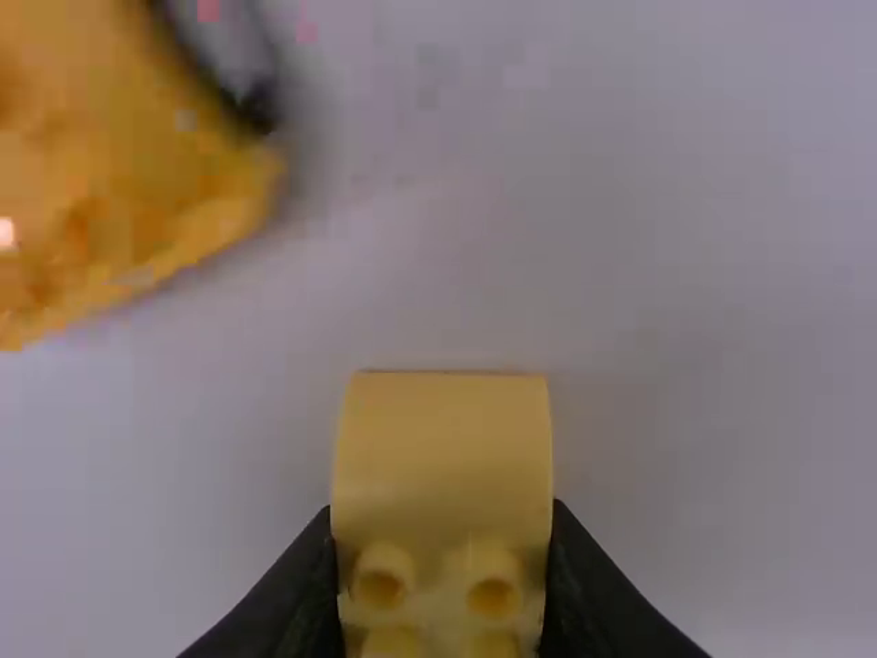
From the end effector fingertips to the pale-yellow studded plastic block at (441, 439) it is 2.5 centimetres.
